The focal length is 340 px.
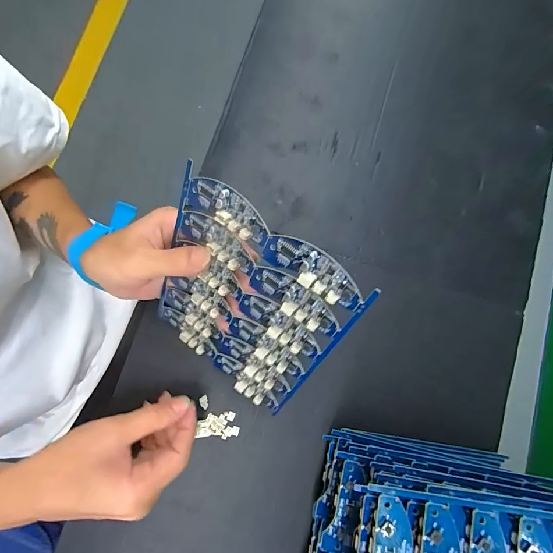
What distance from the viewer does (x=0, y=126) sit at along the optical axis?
262mm

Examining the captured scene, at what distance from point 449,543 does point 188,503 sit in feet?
0.674

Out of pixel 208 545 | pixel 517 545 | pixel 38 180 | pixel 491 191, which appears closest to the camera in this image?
pixel 517 545

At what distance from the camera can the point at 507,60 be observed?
0.443m

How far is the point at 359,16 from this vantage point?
1.404 ft

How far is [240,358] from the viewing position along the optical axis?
273 millimetres

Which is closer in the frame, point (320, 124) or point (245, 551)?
point (245, 551)

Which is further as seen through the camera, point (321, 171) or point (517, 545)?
point (321, 171)

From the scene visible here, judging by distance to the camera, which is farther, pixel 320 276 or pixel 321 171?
pixel 321 171

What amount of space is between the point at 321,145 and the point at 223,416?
0.968 feet

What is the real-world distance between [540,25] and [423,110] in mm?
217

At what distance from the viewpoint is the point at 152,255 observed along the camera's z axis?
9.22 inches

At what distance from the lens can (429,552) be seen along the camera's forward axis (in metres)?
0.193

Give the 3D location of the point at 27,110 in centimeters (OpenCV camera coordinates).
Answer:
(-22.0, -14.6, 29.1)

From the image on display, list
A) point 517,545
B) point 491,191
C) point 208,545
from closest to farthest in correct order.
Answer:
point 517,545
point 208,545
point 491,191

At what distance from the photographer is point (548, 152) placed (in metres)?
0.420

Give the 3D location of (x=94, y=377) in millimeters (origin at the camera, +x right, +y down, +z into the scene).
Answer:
(-243, 135, 432)

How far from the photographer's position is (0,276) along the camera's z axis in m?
0.296

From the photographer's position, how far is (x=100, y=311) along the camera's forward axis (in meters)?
0.455

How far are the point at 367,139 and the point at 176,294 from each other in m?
0.268

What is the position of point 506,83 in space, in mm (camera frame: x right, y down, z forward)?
(267, -225, 434)

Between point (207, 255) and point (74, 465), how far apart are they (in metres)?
0.165

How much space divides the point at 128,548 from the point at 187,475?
8.3cm
